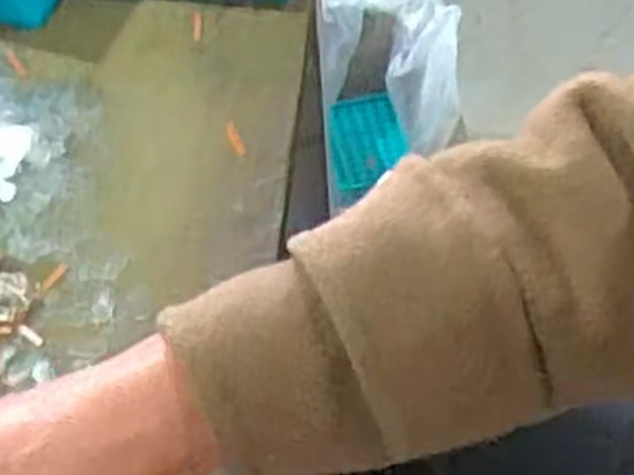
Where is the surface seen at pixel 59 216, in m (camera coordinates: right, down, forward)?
(-0.122, -0.010, 0.469)

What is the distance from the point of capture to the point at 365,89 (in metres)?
1.208

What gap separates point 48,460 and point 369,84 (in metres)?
0.989

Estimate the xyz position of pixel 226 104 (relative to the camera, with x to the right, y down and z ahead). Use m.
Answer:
(-0.047, -0.069, 0.507)

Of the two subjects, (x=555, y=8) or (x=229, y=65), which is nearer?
(x=229, y=65)

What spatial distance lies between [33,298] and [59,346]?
2.7cm

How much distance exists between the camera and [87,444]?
0.259m

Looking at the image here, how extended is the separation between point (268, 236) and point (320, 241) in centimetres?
17.0

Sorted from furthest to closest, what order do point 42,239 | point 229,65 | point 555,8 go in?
point 555,8 → point 229,65 → point 42,239

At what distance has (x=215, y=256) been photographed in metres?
0.456

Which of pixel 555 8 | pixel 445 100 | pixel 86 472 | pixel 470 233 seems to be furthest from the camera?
pixel 555 8

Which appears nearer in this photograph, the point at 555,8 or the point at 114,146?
the point at 114,146

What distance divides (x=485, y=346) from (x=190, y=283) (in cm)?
19.5

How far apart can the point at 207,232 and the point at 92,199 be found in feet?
0.194

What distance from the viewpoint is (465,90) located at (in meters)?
1.574

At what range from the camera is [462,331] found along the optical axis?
0.284 m

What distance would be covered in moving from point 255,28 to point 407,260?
0.286m

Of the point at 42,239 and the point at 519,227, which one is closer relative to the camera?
the point at 519,227

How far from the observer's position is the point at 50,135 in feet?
1.633

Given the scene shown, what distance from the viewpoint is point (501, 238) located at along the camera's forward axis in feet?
0.962

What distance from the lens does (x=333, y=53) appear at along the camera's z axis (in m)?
1.100

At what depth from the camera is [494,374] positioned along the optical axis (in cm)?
29.7

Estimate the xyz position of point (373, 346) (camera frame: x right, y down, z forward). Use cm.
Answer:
(1.6, 3.1, 28.0)
